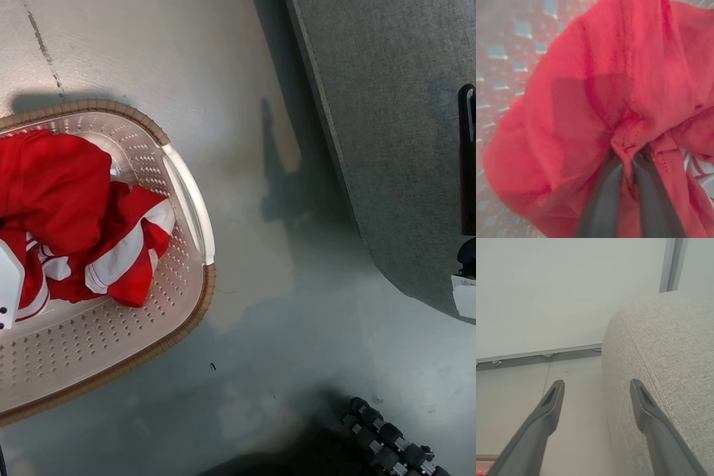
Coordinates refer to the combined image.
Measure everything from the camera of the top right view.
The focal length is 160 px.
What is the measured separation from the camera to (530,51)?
0.116 m

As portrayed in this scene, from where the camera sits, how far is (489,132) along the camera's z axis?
0.141m

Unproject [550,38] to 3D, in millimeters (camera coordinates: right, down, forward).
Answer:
(-29, -53, 117)

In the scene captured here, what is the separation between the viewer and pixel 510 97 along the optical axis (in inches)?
5.28

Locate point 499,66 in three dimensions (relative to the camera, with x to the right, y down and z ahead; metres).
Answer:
(-0.056, -0.031, 0.110)

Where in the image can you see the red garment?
(667,83)

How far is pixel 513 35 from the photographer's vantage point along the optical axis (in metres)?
0.100

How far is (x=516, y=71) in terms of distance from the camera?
0.121 metres

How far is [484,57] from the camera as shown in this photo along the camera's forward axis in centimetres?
9.8

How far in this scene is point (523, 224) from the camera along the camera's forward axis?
0.517 feet

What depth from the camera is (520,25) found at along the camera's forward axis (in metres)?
0.098

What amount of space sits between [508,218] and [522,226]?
0.015 metres
